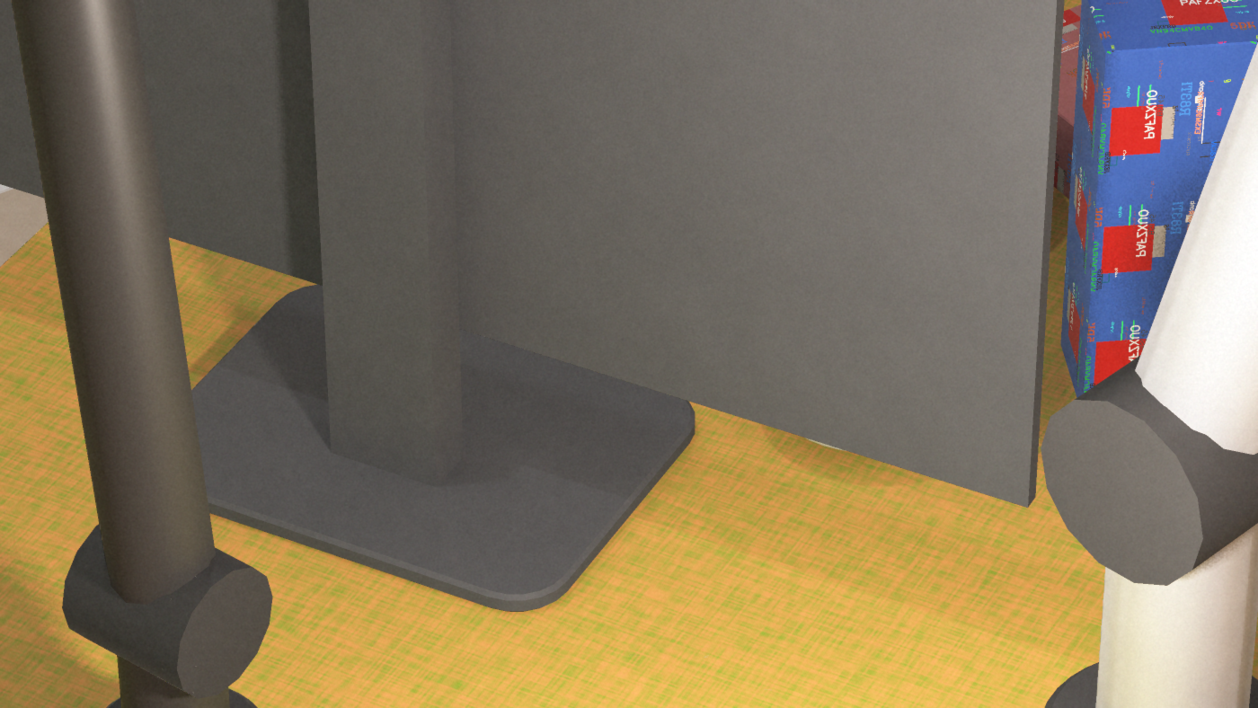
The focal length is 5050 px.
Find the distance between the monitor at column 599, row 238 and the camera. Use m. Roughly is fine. 2.2
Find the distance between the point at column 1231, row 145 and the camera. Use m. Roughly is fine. 1.9
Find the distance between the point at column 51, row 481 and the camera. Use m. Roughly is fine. 2.3
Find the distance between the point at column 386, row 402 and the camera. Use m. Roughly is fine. 2.3
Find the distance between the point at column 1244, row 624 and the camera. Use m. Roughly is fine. 2.0
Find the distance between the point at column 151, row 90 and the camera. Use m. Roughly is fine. 2.3
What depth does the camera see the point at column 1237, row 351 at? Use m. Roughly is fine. 1.9
